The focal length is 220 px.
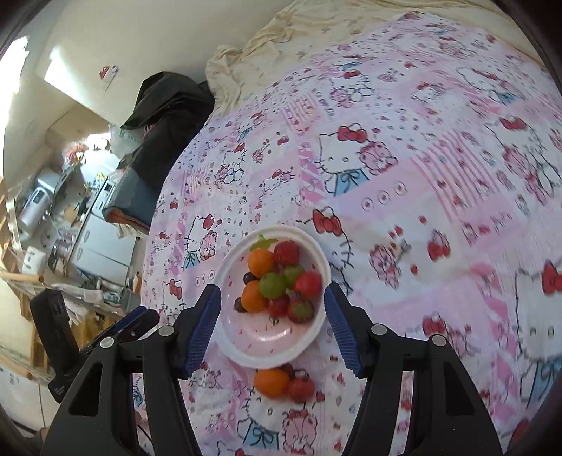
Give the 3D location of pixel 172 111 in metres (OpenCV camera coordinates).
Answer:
(-0.523, -0.644, 0.920)

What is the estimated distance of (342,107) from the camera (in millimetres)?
335

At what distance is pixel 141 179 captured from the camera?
0.605m

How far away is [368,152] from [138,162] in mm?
711

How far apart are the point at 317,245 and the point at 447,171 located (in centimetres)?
18.5

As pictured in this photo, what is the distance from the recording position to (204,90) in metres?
1.011

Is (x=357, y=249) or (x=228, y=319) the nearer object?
(x=357, y=249)

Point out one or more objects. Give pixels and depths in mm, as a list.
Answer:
- white plate [316,326]: 213 mm
- loose strawberry [300,388]: 183 mm

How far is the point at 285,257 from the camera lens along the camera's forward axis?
269mm

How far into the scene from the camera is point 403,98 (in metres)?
0.256

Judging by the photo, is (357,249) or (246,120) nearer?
(357,249)

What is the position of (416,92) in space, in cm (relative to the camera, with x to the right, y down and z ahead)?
(23.8, -23.3, 24.1)

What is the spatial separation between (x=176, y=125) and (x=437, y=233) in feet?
3.608

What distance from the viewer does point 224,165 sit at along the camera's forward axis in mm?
519

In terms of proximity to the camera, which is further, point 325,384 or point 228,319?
point 228,319

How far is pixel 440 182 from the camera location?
7.11 inches

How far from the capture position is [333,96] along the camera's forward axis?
366 millimetres

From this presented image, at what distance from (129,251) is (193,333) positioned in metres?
2.901
